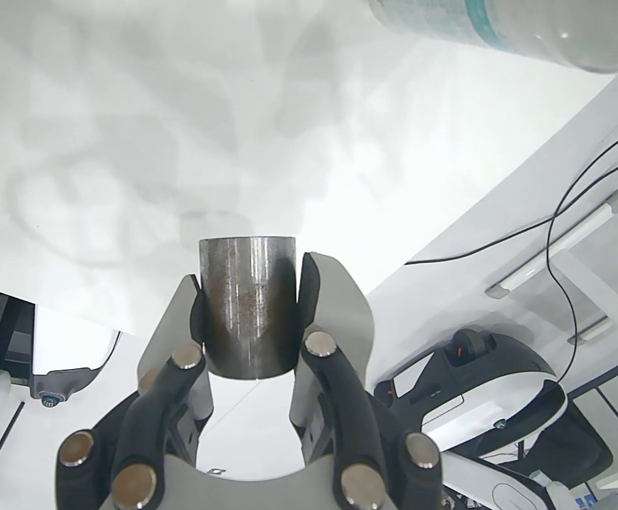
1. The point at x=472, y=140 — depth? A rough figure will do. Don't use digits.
One hundred seventy-one millimetres.
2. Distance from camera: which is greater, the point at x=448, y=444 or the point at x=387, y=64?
The point at x=448, y=444.
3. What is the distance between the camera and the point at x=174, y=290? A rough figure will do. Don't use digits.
Two hundred three millimetres.
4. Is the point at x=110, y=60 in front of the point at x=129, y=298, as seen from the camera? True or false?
True.
